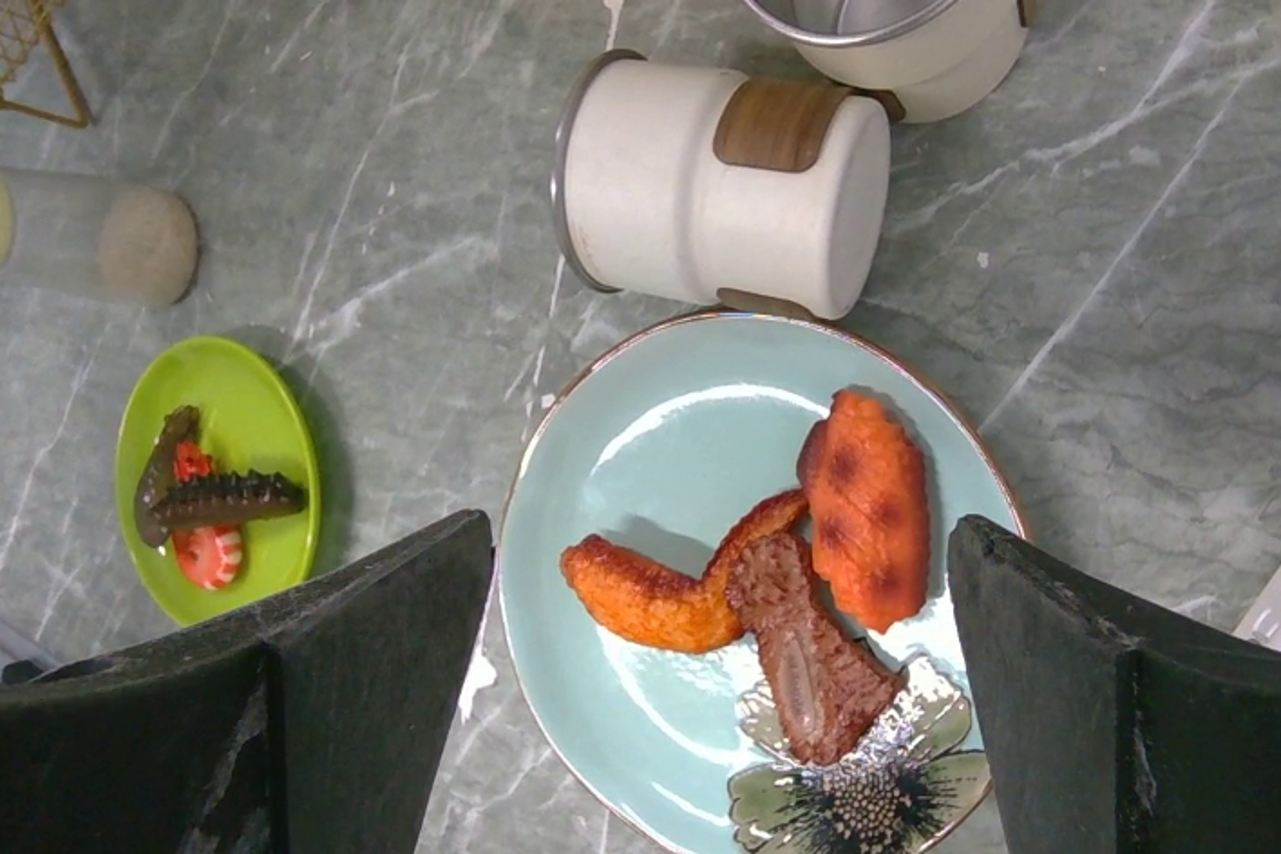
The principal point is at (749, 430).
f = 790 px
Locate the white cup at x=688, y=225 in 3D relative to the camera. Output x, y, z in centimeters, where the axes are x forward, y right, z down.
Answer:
22.3, -1.7, -5.8
